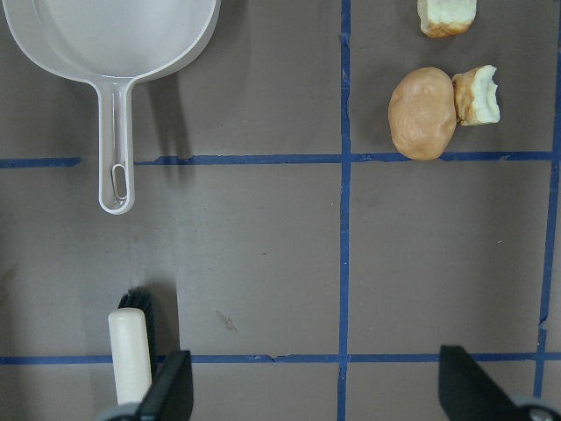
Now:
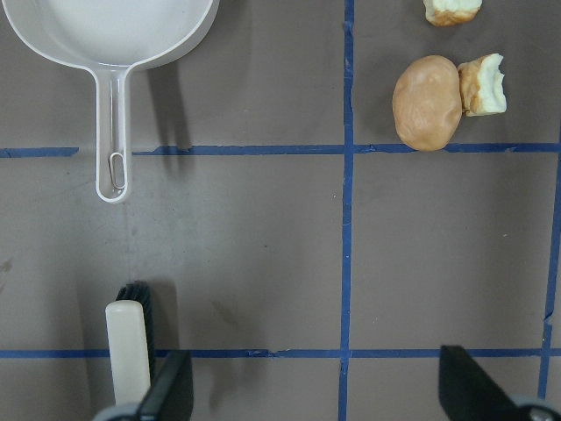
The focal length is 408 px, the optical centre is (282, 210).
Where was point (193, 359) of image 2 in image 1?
[193, 364]
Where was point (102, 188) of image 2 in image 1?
[105, 198]
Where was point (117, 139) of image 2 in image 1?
[120, 151]
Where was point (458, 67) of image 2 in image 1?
[452, 78]
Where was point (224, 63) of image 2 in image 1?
[224, 75]
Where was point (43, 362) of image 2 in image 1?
[46, 369]
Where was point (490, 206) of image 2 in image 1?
[485, 213]
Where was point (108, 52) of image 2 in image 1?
[109, 64]
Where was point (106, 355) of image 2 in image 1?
[108, 361]
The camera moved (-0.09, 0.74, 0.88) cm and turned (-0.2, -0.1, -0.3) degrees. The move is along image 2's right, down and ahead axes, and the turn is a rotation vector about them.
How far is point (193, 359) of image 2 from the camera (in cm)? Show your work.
In image 1: (193, 364)
Lens distortion: small
Without the rotation = (193, 364) rotated by (0.2, 0.1, 0.3) degrees = (193, 362)
Parallax in y = 362 - 359 = 3 px, too small to triangulate
Depth by eye: about 48.1 cm
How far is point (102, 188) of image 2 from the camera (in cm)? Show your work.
In image 1: (105, 198)
Lens distortion: small
Without the rotation = (105, 198) rotated by (0.2, 0.1, 0.3) degrees = (106, 196)
Parallax in y = 196 - 188 = 8 px, too small to triangulate
Depth by eye: about 37.0 cm
